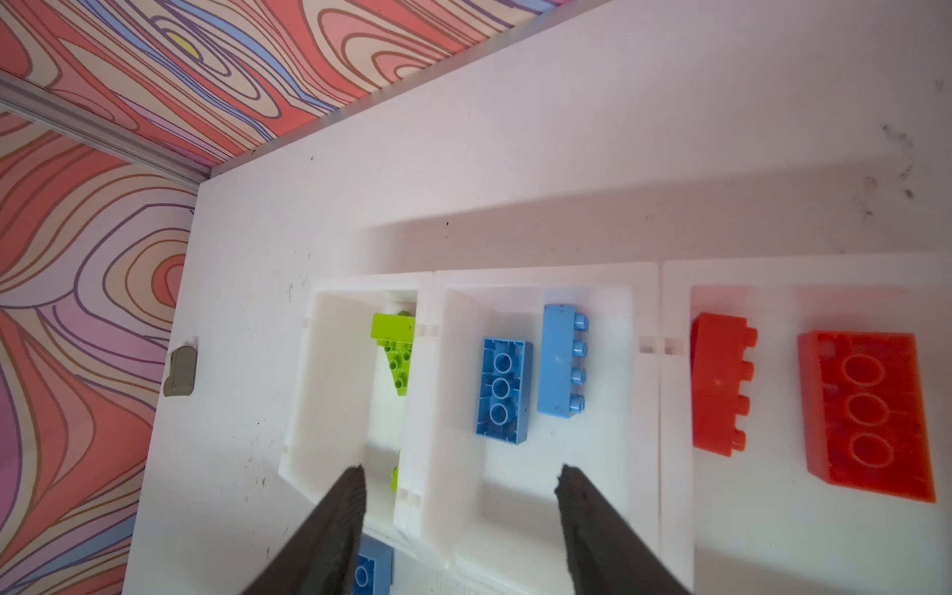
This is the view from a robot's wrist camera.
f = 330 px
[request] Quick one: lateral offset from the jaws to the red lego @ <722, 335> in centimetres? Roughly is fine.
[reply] From here, 13 cm right.
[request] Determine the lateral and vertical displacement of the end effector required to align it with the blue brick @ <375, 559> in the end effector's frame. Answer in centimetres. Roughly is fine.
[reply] It's 6 cm left and 20 cm down.
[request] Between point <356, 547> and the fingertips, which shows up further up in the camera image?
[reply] The fingertips are further up in the camera image.
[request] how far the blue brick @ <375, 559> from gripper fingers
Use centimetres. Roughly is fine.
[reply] I estimate 22 cm.
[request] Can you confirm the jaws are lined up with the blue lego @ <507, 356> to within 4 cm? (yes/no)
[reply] no
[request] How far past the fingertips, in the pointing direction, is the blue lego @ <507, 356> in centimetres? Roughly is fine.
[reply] The blue lego @ <507, 356>: 13 cm.
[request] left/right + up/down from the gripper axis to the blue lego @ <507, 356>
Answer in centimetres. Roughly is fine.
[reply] The gripper should go 4 cm right and 5 cm down.
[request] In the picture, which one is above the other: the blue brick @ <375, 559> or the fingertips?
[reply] In the picture, the fingertips are above the blue brick @ <375, 559>.
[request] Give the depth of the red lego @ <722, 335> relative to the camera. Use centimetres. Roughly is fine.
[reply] Its depth is about 17 cm.
